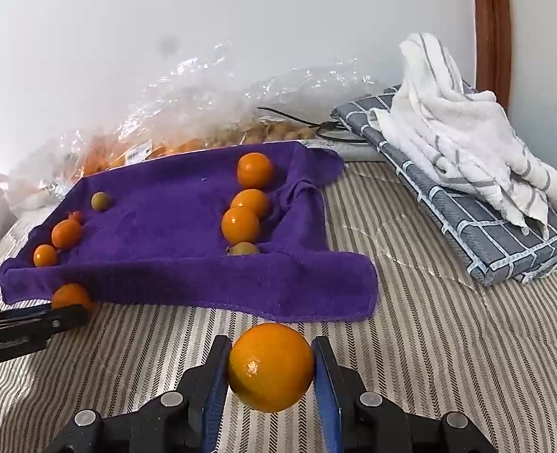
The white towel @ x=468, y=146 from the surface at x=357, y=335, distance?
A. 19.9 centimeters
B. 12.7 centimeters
A
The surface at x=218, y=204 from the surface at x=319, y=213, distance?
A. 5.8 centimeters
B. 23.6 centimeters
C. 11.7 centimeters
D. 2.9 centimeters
C
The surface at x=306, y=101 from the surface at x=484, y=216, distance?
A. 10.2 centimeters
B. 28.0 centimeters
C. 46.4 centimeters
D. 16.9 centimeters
B
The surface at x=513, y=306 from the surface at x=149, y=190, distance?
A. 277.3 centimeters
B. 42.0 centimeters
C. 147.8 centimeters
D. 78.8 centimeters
B
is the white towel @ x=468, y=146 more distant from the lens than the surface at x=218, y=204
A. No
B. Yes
A
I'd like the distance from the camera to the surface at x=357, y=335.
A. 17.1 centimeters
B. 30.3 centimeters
A
